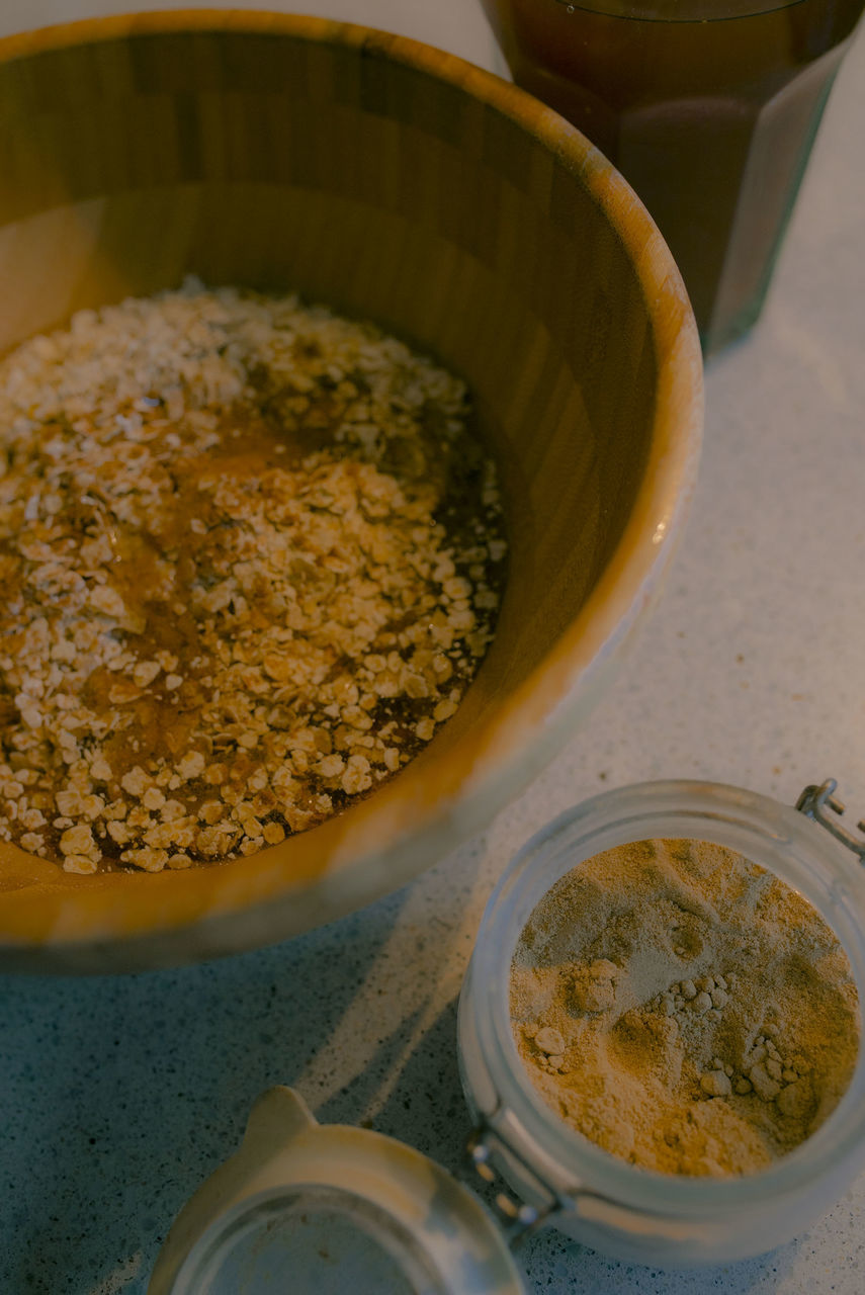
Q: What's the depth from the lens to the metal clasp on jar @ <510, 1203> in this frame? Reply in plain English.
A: Maybe 34.1 cm.
